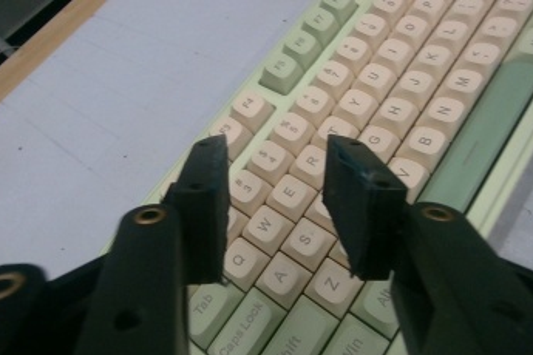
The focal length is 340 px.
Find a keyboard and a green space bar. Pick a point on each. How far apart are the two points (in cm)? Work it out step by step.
Keyboard: at (433, 79), depth ≈ 16.3 cm
Green space bar: at (461, 173), depth ≈ 14.0 cm
Offset in the image plane ≈ 4.7 cm
Depth offset = 16.3 − 14.0 = 2.3 cm
Total distance = √(offset in the image plane² + depth offset²) = √(4.7² + 2.3²) = 5.2 cm
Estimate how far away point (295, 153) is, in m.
0.164
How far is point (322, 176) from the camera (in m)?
0.155
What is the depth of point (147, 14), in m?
0.308
